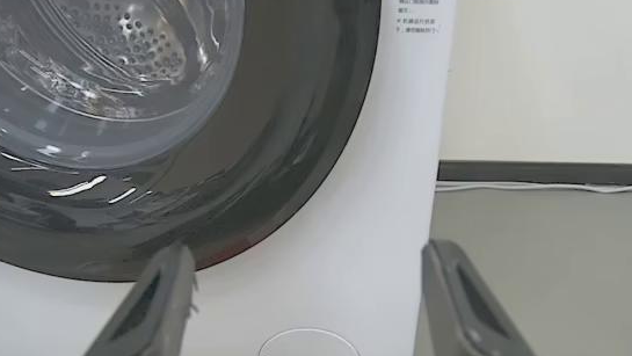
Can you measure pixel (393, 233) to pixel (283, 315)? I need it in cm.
16.2 centimeters
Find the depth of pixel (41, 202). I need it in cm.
51.4 centimeters
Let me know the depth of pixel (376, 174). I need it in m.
0.530 meters
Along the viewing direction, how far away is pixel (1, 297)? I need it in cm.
62.1 centimeters
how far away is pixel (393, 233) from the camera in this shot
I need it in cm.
56.7 centimeters
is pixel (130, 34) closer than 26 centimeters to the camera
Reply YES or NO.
NO
